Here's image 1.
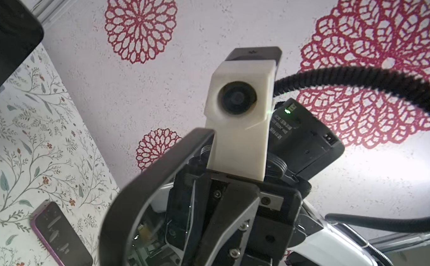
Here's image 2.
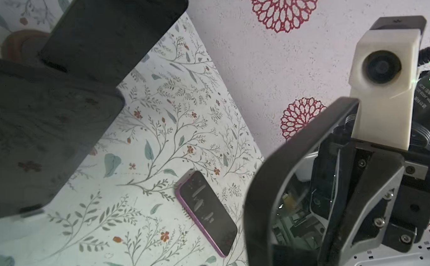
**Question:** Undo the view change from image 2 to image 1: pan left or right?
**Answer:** Left.

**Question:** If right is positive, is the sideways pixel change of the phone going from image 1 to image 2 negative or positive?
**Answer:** Positive.

